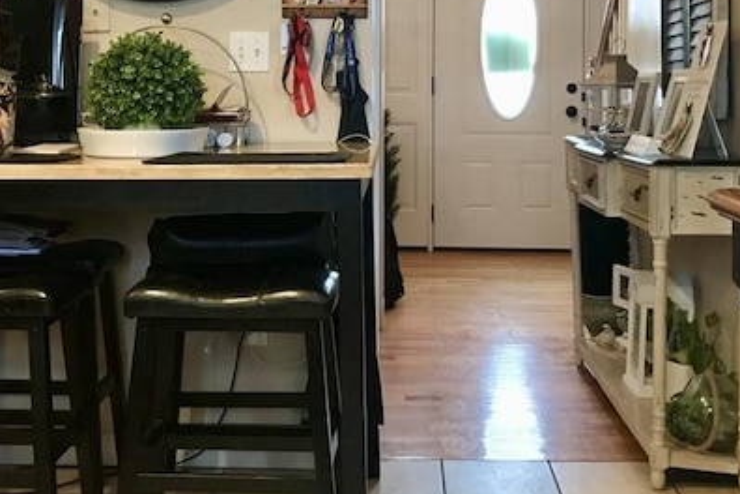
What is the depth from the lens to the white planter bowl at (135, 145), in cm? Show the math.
Edges: (78, 141), (207, 143)
True size across the view ≈ 28.2 cm
Size in the image = sqrt((207 - 78)^2 + (143 - 141)^2) = 129 px
Focal length ≈ 870 px
Depth = focal length * true size / size in the image = 870 * 28.2 / 129 = 190.2 cm
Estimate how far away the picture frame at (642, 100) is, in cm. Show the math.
Edges: (651, 73), (640, 134)
True size across the view ≈ 20.9 cm
Size in the image = sqrt((651 - 640)^2 + (134 - 73)^2) = 62 px
Depth = focal length * true size / size in the image = 870 * 20.9 / 62 = 293.3 cm
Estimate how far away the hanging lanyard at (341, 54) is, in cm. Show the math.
Edges: (342, 15), (339, 94)
True size across the view ≈ 21.2 cm
Size in the image = sqrt((342 - 339)^2 + (94 - 15)^2) = 79 px
Depth = focal length * true size / size in the image = 870 * 21.2 / 79 = 233.5 cm
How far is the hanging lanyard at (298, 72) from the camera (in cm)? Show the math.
Edges: (295, 13), (302, 118)
True size across the view ≈ 28.0 cm
Size in the image = sqrt((302 - 295)^2 + (118 - 13)^2) = 105 px
Depth = focal length * true size / size in the image = 870 * 28.0 / 105 = 232.0 cm
